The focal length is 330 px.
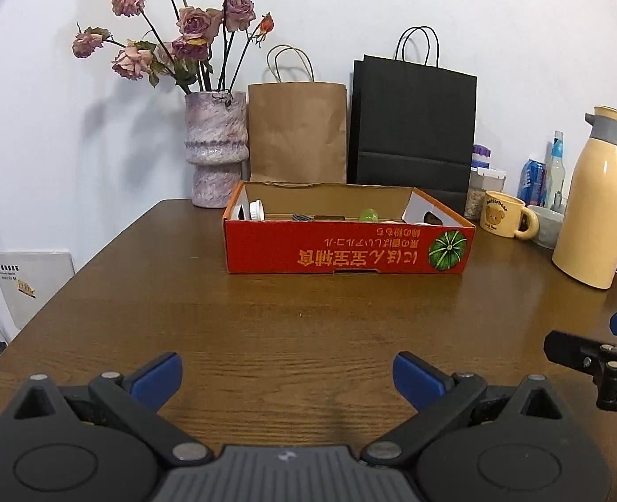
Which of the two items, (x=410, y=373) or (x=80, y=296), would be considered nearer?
(x=410, y=373)

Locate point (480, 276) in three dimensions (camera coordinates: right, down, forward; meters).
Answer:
(0.251, 0.033, 0.436)

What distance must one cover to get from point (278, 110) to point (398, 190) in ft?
0.967

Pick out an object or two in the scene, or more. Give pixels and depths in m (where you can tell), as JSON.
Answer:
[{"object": "white cap", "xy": [256, 210], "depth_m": 0.573}, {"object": "brown wooden table", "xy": [290, 314], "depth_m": 0.332}, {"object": "green bottle", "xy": [369, 215]}, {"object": "shallow red cardboard box", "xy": [346, 243], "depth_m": 0.399}]

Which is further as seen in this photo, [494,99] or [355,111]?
[494,99]

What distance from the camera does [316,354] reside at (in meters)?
0.277

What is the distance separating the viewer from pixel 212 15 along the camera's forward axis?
443mm

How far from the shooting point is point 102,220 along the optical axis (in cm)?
77.2

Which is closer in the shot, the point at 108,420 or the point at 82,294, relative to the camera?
the point at 108,420

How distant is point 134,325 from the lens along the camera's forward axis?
0.292m

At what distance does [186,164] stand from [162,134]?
0.317 feet

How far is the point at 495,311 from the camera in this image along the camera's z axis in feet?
1.151

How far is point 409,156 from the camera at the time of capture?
0.636 metres

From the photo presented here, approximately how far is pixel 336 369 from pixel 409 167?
0.504 metres

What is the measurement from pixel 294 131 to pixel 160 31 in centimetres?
41.6

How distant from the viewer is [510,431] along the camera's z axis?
57 millimetres

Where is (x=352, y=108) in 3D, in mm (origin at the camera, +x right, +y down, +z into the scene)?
(97, -308, 665)

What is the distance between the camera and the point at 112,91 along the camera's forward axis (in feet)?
2.115
